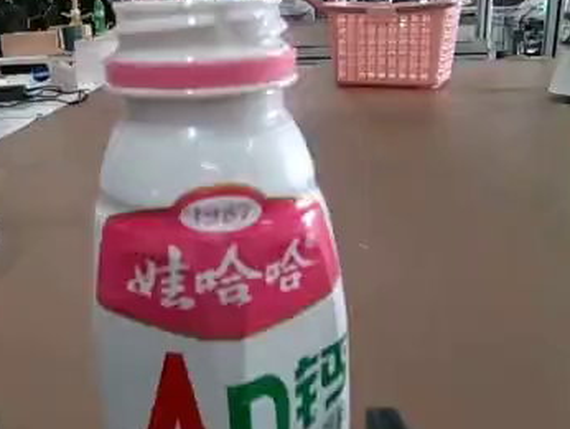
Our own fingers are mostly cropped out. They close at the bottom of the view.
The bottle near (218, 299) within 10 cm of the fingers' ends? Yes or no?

yes

